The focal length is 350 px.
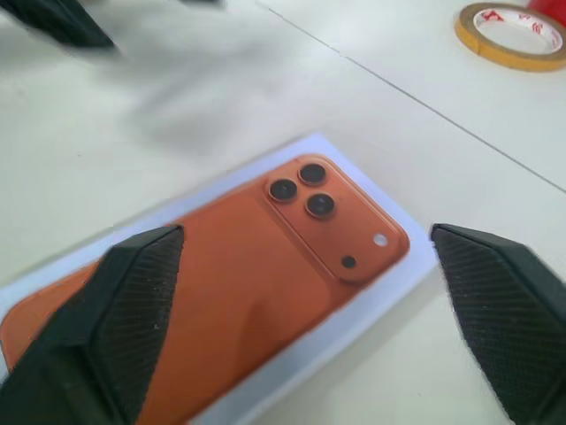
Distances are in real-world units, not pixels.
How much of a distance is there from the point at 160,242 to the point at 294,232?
109 mm

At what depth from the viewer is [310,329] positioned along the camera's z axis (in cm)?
15.3

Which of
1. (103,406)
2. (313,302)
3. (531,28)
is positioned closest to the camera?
(103,406)

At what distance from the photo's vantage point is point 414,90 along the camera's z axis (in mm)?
305

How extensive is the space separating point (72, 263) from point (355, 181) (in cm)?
17.2

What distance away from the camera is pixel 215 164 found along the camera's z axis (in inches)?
9.19

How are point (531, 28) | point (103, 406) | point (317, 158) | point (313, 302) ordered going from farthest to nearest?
point (531, 28)
point (317, 158)
point (313, 302)
point (103, 406)

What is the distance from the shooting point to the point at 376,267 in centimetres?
17.4

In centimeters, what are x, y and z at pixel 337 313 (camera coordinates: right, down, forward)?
(2.7, 4.7, 16.0)

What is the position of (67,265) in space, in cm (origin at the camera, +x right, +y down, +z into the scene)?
(-11.1, 2.8, 18.1)

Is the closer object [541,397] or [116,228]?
[541,397]

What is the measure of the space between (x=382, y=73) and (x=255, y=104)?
0.129 metres

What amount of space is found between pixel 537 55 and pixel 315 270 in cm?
33.6

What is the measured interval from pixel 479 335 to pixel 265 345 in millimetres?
86

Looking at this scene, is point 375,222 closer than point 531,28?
Yes

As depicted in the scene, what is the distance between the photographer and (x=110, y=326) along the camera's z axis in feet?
0.198

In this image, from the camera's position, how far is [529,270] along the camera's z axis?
6.9 centimetres

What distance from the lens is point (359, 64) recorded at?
1.065 ft

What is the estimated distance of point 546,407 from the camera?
63mm

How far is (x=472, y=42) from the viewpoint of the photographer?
0.349 metres

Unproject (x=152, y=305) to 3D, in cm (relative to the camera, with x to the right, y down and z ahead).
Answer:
(-2.8, 2.1, 7.8)

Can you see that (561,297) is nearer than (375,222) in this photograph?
Yes
